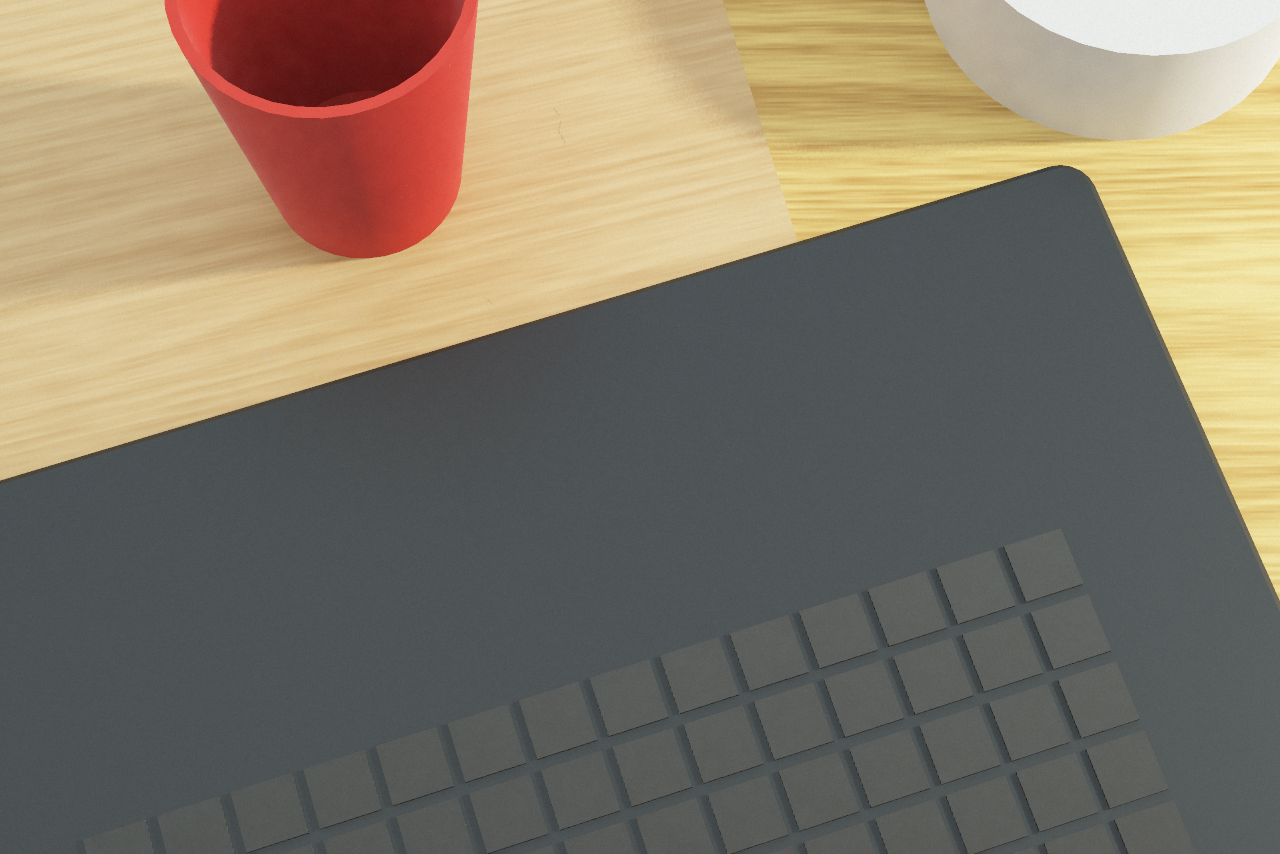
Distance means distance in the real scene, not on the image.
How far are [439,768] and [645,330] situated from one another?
13.2 centimetres

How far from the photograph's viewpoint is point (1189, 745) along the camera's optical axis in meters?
0.602

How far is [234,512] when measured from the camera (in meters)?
0.624

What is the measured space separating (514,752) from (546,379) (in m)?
0.103

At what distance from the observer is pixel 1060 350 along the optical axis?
0.641m

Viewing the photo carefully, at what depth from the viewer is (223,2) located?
612 mm

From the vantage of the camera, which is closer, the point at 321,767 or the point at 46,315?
the point at 321,767

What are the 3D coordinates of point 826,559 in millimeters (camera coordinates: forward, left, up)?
(620, -49, -35)

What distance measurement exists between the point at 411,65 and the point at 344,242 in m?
0.054

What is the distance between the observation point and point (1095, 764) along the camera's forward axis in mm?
599

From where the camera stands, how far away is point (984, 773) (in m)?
0.599

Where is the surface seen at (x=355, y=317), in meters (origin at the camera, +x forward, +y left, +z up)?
(0.658, 0.079, 0.030)

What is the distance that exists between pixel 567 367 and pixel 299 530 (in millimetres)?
84

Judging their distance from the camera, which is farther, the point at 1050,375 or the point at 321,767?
the point at 1050,375

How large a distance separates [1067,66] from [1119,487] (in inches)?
4.61

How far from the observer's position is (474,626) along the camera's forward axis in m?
0.613

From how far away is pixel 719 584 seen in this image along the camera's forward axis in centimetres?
61.7

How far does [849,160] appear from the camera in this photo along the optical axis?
676mm

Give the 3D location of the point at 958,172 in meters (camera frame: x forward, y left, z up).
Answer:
(0.675, -0.091, 0.073)

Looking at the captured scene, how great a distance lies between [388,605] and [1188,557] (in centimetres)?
20.9
